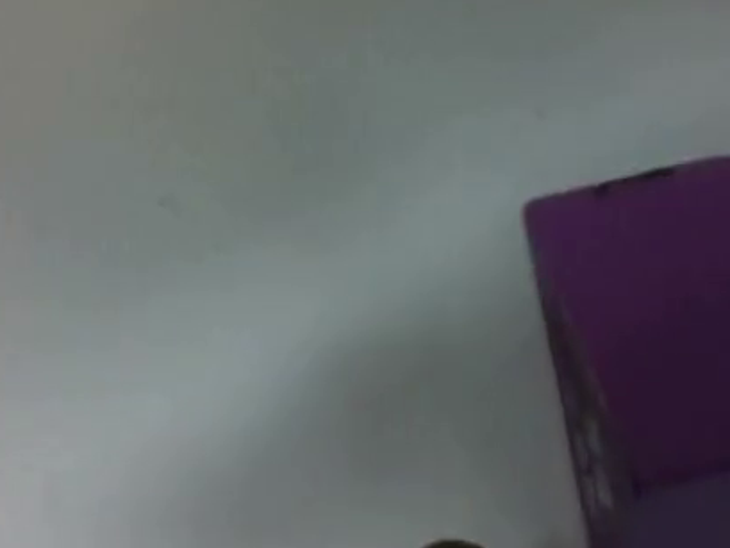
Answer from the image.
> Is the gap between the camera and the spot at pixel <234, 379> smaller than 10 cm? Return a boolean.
false
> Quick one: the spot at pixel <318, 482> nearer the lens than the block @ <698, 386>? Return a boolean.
false
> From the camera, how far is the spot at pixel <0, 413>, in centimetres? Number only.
14
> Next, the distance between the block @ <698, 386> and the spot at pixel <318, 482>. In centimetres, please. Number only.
5
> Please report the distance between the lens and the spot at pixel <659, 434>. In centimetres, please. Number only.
12
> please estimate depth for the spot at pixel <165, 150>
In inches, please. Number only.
6
